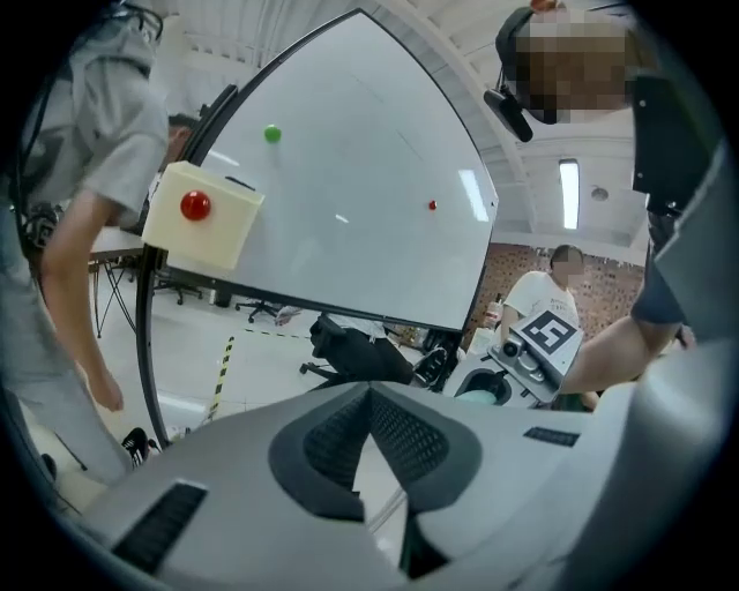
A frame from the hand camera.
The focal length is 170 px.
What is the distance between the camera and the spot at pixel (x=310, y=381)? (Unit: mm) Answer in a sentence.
It's 1365 mm away.
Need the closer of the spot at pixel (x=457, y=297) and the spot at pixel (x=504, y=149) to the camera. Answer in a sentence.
The spot at pixel (x=457, y=297) sits closer.
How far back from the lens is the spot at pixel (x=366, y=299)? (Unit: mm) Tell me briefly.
Around 449 mm.
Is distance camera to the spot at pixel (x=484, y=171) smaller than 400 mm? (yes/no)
no
